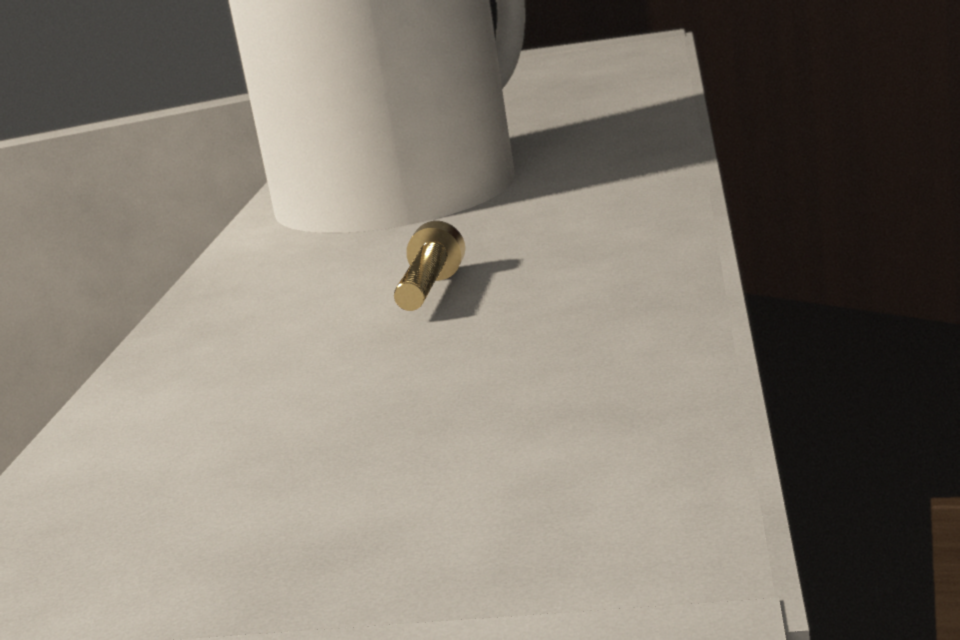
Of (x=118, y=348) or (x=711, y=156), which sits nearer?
(x=118, y=348)

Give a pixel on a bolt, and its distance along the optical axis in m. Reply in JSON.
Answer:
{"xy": [429, 262], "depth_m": 0.358}

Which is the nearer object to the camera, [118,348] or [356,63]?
[118,348]

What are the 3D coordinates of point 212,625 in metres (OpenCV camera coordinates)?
(-0.044, 0.051, 0.229)

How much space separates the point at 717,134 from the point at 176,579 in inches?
162.76

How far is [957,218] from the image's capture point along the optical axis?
3.810m

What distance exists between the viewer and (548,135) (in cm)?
51.3

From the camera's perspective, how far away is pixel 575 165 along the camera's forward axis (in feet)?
1.533

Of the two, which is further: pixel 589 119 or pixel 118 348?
pixel 589 119

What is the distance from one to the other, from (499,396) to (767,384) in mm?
3535

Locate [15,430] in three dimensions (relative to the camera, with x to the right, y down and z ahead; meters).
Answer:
(-0.238, 0.057, 0.709)

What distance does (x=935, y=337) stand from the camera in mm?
3862

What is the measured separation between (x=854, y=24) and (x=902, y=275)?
0.735 m

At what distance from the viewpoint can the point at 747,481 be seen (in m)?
0.247

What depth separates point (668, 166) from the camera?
44.9 cm

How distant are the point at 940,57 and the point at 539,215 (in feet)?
11.603

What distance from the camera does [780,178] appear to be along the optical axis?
415.7 cm

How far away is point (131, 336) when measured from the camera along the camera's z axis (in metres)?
0.372
